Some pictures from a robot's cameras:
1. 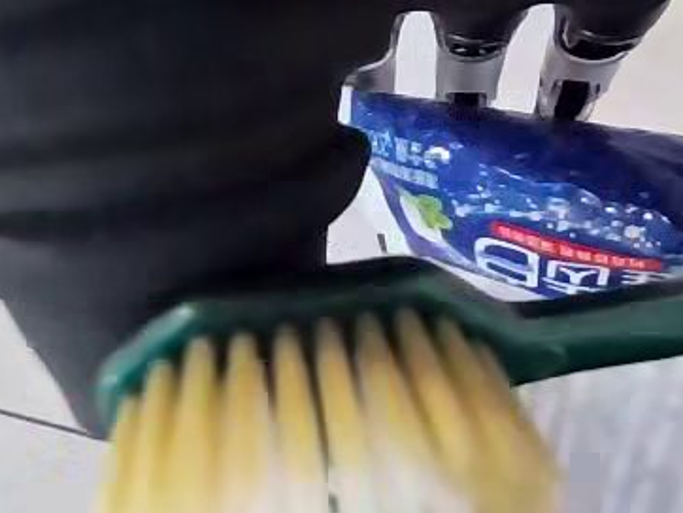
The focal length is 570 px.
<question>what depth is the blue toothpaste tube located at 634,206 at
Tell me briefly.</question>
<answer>The depth is 108 mm.</answer>
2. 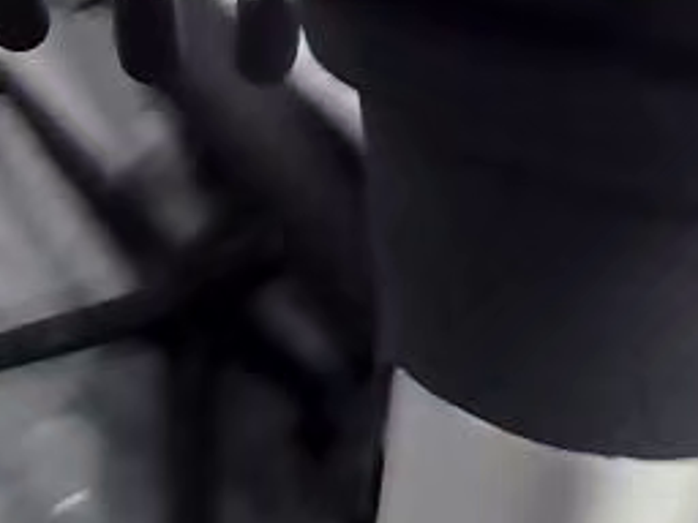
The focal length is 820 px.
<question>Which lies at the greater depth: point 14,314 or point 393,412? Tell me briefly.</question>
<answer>That would be point 14,314.</answer>
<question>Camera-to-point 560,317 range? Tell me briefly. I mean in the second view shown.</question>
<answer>About 68 mm.</answer>
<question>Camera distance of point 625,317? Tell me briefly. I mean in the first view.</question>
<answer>The camera is 60 mm from point 625,317.</answer>
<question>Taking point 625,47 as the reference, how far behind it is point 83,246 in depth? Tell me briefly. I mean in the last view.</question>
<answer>The gap is 749 mm.</answer>
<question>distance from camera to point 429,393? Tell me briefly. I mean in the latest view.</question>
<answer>Roughly 79 mm.</answer>
